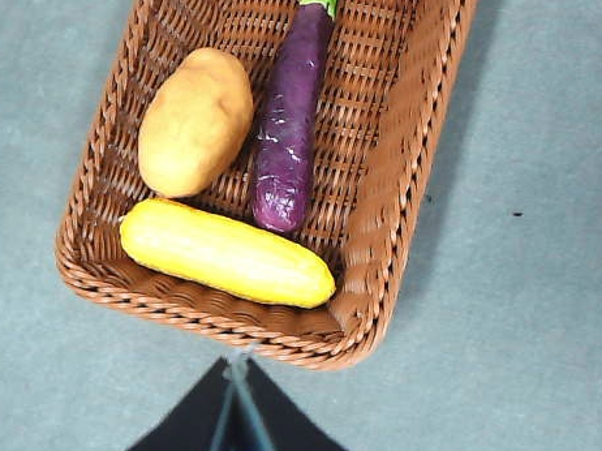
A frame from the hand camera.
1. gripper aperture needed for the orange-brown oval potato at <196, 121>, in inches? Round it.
2in
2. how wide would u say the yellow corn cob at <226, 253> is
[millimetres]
41mm
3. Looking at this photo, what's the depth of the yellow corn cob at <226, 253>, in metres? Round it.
0.33m
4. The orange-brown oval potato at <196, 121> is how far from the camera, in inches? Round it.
13in
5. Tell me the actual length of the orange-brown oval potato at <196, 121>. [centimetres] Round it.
9cm
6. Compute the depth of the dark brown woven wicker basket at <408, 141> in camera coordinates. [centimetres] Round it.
32cm
